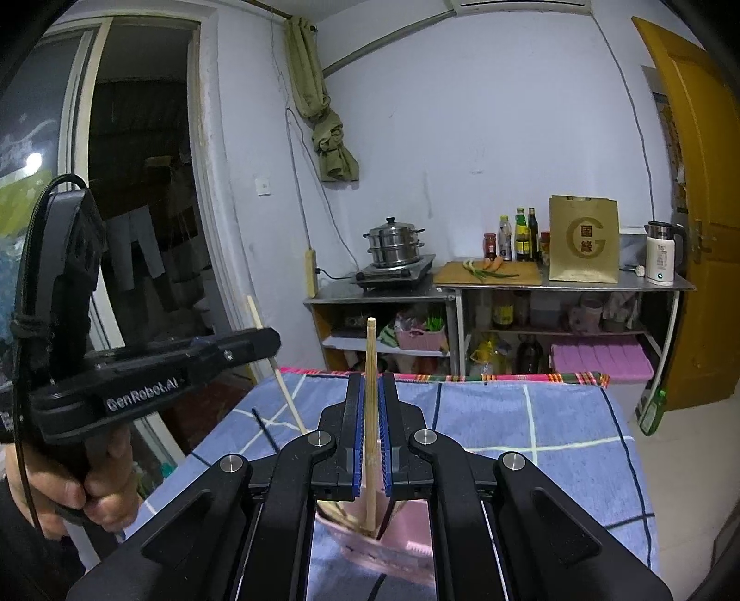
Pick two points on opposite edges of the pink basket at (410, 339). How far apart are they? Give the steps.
Real size ≈ 22.3 cm
Opposite edges: (397, 341), (446, 338)
Size in pixels = √((446 - 397)² + (341 - 338)²) = 49 px
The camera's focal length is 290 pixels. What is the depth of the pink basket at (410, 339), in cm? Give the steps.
Distance from the camera = focal length × real size / size in pixels = 290 × 22.3 / 49 = 132.0 cm
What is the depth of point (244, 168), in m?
1.054
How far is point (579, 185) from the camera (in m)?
1.023
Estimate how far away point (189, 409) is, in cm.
173.3
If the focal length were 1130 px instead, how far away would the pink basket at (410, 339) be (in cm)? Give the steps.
Distance from the camera = focal length × real size / size in pixels = 1130 × 22.3 / 49 = 514.3 cm
